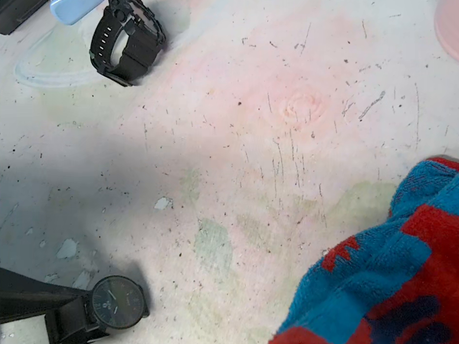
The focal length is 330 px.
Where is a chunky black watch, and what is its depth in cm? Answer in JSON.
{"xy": [130, 20], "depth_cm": 29.5}
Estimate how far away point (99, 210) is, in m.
0.301
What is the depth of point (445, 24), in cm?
23.9
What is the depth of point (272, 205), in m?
0.255
